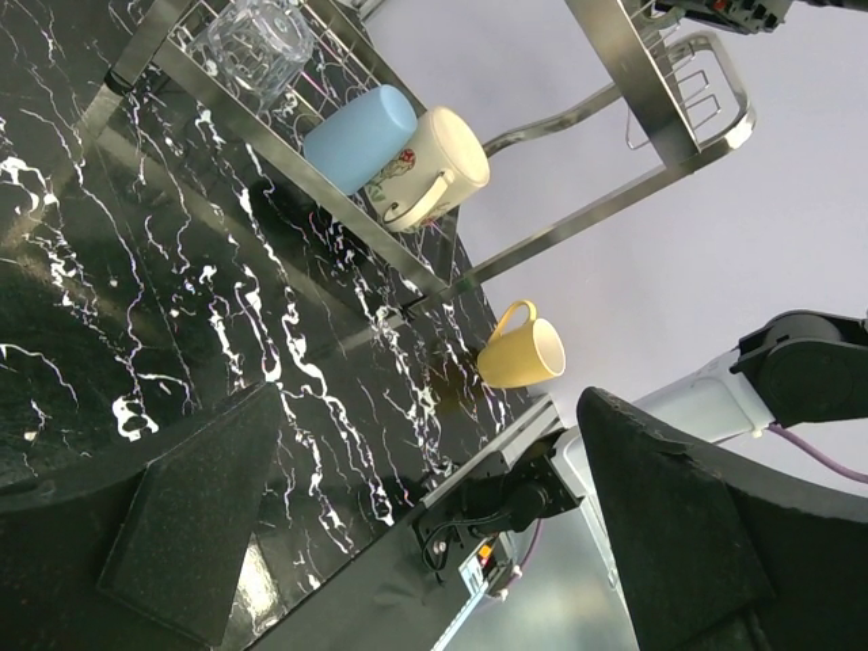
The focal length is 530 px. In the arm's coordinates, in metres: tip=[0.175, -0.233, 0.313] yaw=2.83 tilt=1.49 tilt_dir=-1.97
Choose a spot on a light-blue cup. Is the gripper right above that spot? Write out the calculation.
Light-blue cup: pixel (366, 134)
Spot straight below the gripper: (58, 542)
Error right in the picture ~ 0.095 m
Error up in the picture ~ 0.373 m
Picture right, in the arm's axes = (cos(yaw), sin(yaw)) = (cos(2.83), sin(2.83)) = (-0.952, 0.307)
Picture up, in the arm's axes = (-sin(yaw), cos(yaw)) = (-0.307, -0.952)
Move = error right * picture right + error up * picture up = 0.095 * (-0.952, 0.307) + 0.373 * (-0.307, -0.952) = (-0.205, -0.326) m
Target = tip + move = (0.175, -0.233) + (-0.205, -0.326) = (-0.030, -0.559) m
Length of the move = sqrt((-0.205)**2 + (-0.326)**2) = 0.385 m
Lined up (within 0.02 m)? 0.385 >= 0.02, so no
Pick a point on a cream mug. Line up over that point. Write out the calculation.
Cream mug: pixel (441, 166)
Spot straight below the gripper: (58, 542)
Error right in the picture ~ 0.176 m
Error up in the picture ~ 0.382 m
Picture right, in the arm's axes = (cos(yaw), sin(yaw)) = (cos(2.83), sin(2.83)) = (-0.952, 0.307)
Picture up, in the arm's axes = (-sin(yaw), cos(yaw)) = (-0.307, -0.952)
Move = error right * picture right + error up * picture up = 0.176 * (-0.952, 0.307) + 0.382 * (-0.307, -0.952) = (-0.285, -0.310) m
Target = tip + move = (0.175, -0.233) + (-0.285, -0.310) = (-0.110, -0.543) m
Length of the move = sqrt((-0.285)**2 + (-0.310)**2) = 0.421 m
Lined up before moving (within 0.02 m)? 0.421 >= 0.02, so no
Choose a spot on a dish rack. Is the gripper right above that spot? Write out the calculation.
Dish rack: pixel (648, 68)
Spot straight below the gripper: (58, 542)
Error right in the picture ~ 0.179 m
Error up in the picture ~ 0.330 m
Picture right, in the arm's axes = (cos(yaw), sin(yaw)) = (cos(2.83), sin(2.83)) = (-0.952, 0.307)
Picture up, in the arm's axes = (-sin(yaw), cos(yaw)) = (-0.307, -0.952)
Move = error right * picture right + error up * picture up = 0.179 * (-0.952, 0.307) + 0.330 * (-0.307, -0.952) = (-0.272, -0.259) m
Target = tip + move = (0.175, -0.233) + (-0.272, -0.259) = (-0.097, -0.492) m
Length of the move = sqrt((-0.272)**2 + (-0.259)**2) = 0.376 m
Lined up (within 0.02 m)? 0.376 >= 0.02, so no
